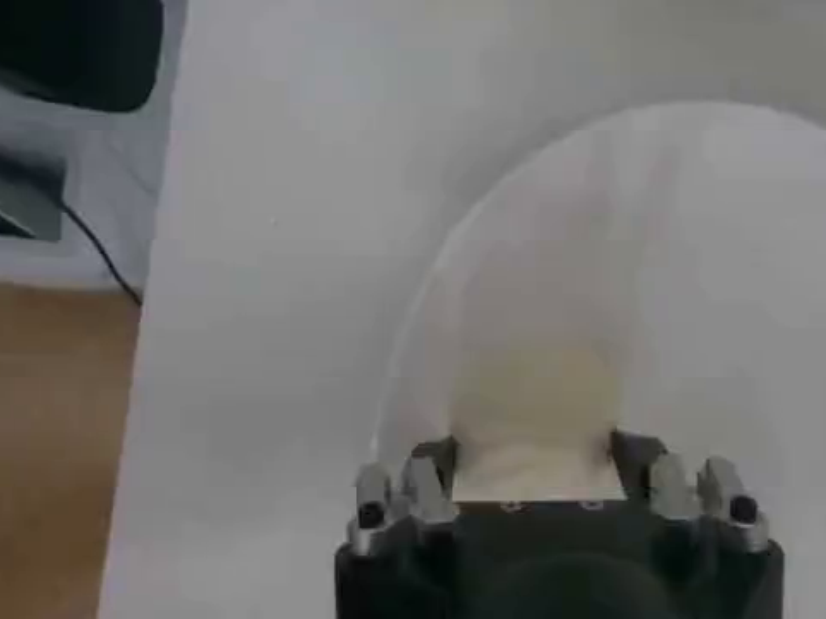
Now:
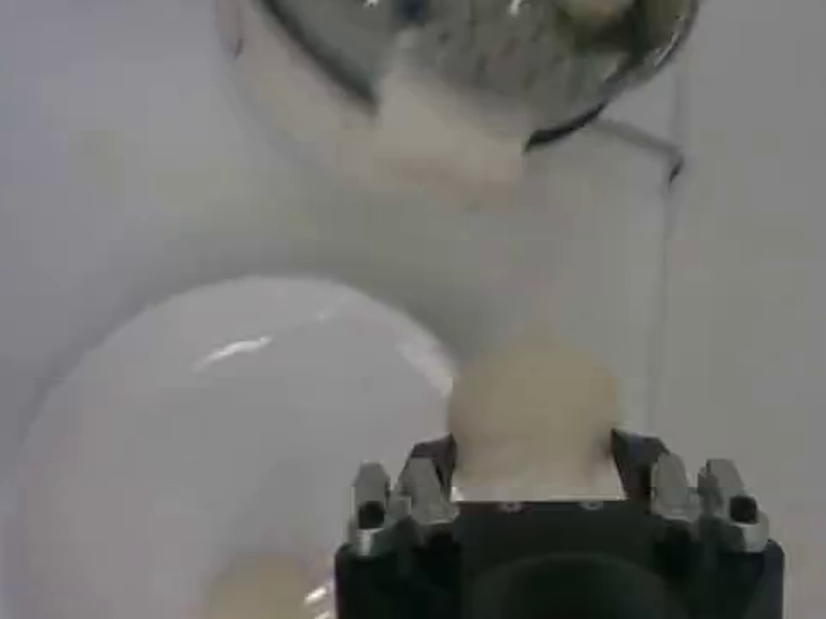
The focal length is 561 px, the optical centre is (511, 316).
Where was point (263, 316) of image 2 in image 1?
[661, 176]
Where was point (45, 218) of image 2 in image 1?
[359, 59]
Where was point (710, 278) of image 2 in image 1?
out of view
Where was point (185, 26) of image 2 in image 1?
out of view
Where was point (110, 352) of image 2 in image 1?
[473, 238]
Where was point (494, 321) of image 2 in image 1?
out of view
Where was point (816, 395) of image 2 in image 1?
out of view
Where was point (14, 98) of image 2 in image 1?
out of view
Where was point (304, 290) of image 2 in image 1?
[720, 129]
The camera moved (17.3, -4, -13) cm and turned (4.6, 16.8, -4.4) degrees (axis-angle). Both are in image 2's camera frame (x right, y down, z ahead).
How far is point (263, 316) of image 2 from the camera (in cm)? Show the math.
In image 1: (661, 176)
Lens distortion: small
Without the rotation = (661, 176) rotated by (-4.6, -16.8, 4.4) degrees = (500, 232)
Disparity in x = 500 - 263 = 237 px
Pixels from centre = 500 - 511 = -11 px
Depth = (focal length × move right - pixels from centre × move ahead) / disparity = (561 × 17.3 - (-11) × (-13)) / 237 = (9705.3 - 143) / 237 = 9562.3 / 237 = 40.3 cm
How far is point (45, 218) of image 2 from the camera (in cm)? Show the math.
In image 1: (359, 59)
Lens distortion: small
Without the rotation = (359, 59) rotated by (-4.6, -16.8, 4.4) degrees = (193, 65)
Disparity in y = 65 - 218 = -153 px
Pixels from centre = 65 - 316 = -251 px
Depth = (focal length × move down - pixels from centre × move ahead) / disparity = (561 × (-4) - (-251) × (-13)) / (-153) = (-2244 - 3263) / (-153) = -5507 / (-153) = 36.0 cm
